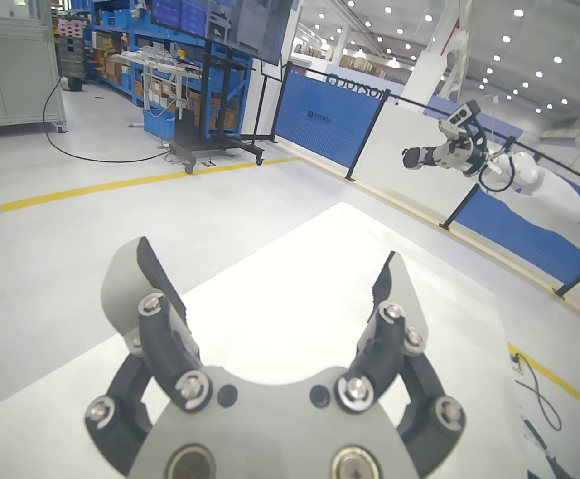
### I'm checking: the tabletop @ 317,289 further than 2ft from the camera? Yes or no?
no

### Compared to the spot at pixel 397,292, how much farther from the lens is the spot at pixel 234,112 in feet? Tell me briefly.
Depth difference is 9.1ft.

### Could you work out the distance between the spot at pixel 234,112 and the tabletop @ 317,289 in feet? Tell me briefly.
Best guess: 10.3ft.

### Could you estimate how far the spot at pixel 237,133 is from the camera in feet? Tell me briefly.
It's about 9.9ft away.

